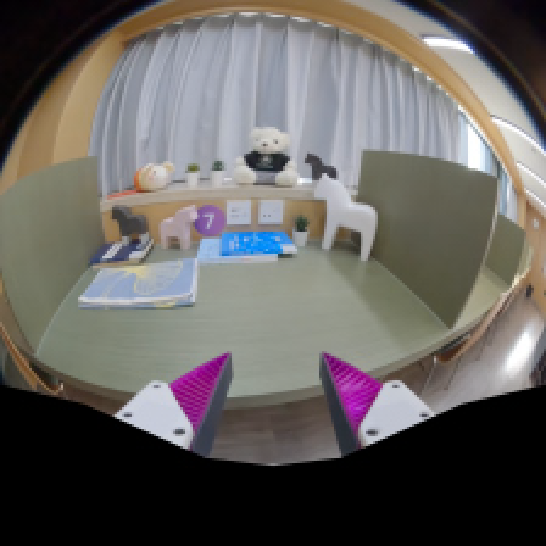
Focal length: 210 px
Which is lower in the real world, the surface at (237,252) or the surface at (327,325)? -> the surface at (327,325)
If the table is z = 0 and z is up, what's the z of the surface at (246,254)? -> 1.9 centimeters
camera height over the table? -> 29.8 centimeters
